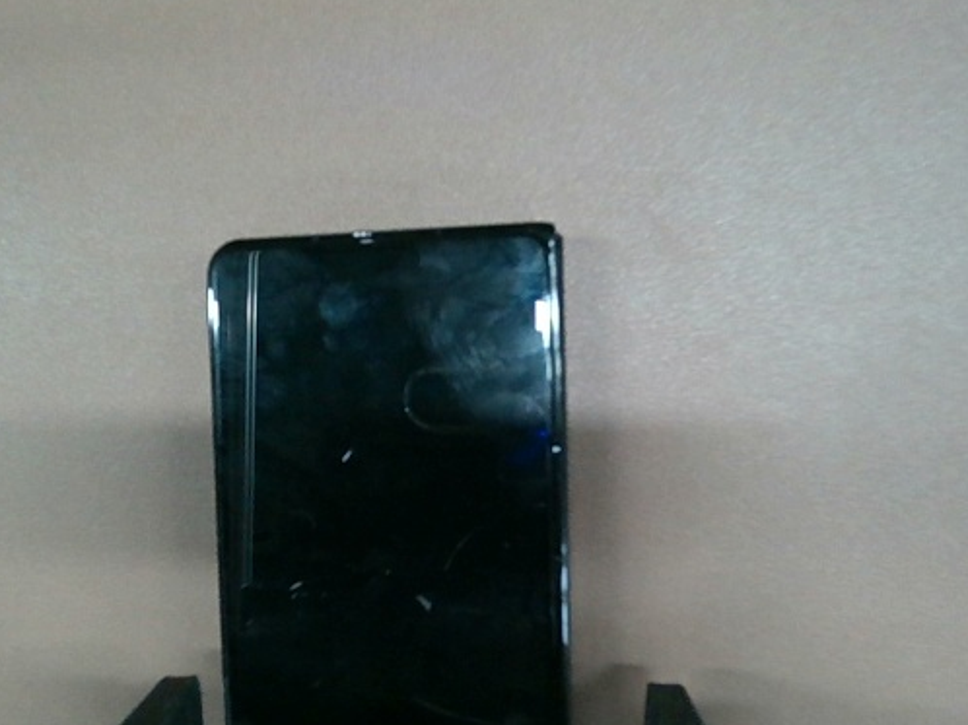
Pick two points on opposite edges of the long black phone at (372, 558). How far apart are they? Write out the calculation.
True span ≈ 6.7 cm
Edge pixels: (218, 562), (566, 554)
Span in the image = √((566 − 218)² + (562 − 554)²) = 348 px
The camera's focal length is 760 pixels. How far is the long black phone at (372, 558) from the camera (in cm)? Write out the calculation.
Distance from the camera = focal length × true span / span in the image = 760 × 6.7 / 348 = 14.6 cm
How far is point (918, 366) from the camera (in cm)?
14.7
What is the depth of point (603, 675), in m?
0.159
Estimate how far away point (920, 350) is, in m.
0.147
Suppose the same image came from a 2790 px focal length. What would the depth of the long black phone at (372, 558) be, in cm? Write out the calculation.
Distance from the camera = focal length × true span / span in the image = 2790 × 6.7 / 348 = 53.7 cm
